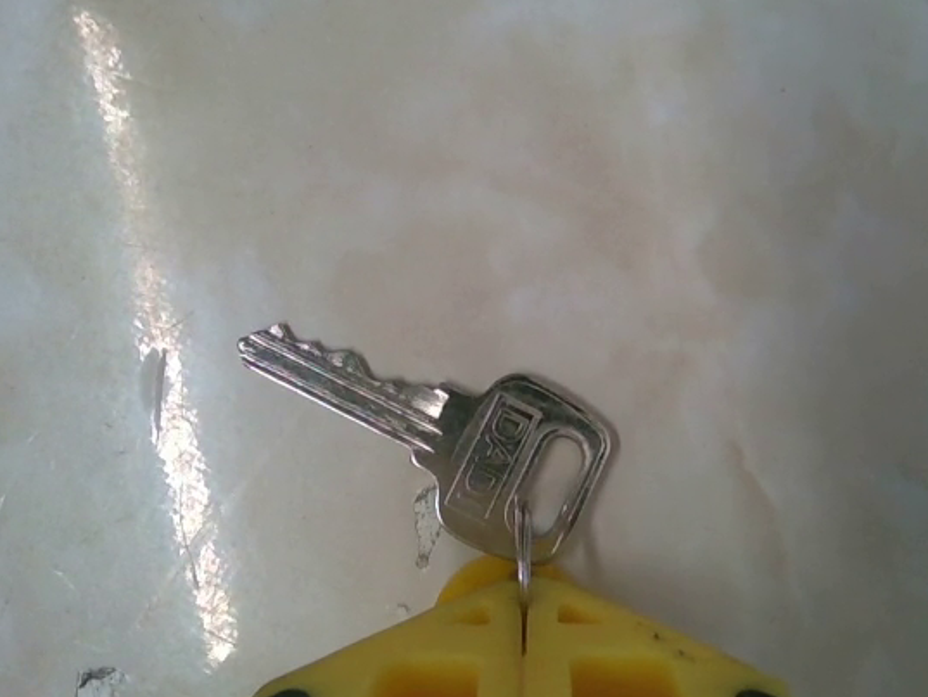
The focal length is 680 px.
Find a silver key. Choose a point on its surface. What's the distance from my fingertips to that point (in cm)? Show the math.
Where the fingertips would meet: pixel (526, 617), depth ≈ 9.3 cm
Silver key: pixel (481, 443), depth ≈ 9.7 cm
Ahead = object depth − fingertip depth = 9.7 − 9.3 = 0.4 cm
Right of the fingertips ≈ -0.6 cm
Down from the fingertips ≈ -2.3 cm
Total distance = √(ahead² + right² + down²) = √(0.4² + (-0.6)² + (-2.3)²) = 2.4 cm
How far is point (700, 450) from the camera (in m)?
0.098
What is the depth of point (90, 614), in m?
0.096
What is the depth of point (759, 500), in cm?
9.9
